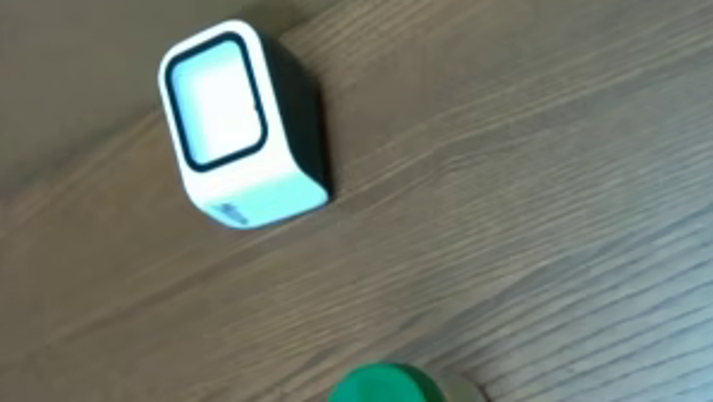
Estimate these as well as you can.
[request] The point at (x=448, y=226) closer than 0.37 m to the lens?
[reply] No
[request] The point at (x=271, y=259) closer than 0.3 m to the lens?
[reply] No
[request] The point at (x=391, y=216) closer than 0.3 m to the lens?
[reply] No
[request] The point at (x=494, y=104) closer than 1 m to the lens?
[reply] Yes
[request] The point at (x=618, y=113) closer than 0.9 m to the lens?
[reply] Yes
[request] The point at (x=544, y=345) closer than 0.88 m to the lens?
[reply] Yes
